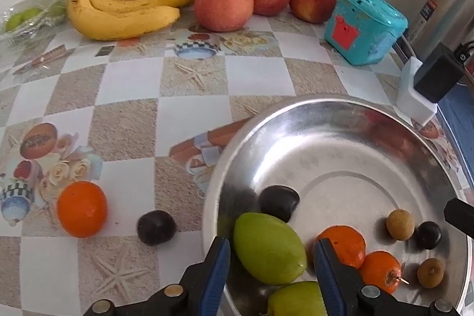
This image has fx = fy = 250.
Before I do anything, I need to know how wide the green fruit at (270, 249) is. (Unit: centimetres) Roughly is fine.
4
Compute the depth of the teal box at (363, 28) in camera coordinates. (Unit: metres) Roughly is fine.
0.24
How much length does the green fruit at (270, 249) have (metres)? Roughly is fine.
0.05
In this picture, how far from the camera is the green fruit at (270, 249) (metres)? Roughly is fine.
0.14
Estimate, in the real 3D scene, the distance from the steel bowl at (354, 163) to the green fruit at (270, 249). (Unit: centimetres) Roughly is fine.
12
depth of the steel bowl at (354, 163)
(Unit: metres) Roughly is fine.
0.22
